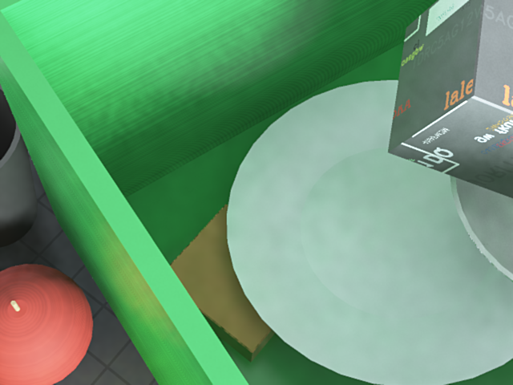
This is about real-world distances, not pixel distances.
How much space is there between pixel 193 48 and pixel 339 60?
0.151m

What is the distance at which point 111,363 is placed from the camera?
49.9 cm

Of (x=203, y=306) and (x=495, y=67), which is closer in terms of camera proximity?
(x=495, y=67)

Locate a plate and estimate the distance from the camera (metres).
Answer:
[363,249], 0.505 metres

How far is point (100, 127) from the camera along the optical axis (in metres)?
0.456

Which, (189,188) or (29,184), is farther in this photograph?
(189,188)

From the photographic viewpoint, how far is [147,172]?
53.3 centimetres

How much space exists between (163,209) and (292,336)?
0.130 meters

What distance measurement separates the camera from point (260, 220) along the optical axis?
508 millimetres

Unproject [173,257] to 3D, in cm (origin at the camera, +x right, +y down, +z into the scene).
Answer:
(-5.2, 4.1, 52.7)

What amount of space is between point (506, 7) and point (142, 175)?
0.258 meters

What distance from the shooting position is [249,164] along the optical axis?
20.64 inches

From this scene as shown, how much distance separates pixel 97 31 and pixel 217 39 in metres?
0.086

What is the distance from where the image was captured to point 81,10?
368 mm

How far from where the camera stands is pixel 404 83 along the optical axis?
16.04 inches

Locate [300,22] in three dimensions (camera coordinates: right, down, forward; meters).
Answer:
(0.026, -0.100, 0.494)

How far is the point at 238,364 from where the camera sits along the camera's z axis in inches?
19.67

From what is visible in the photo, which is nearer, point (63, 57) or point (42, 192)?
point (63, 57)
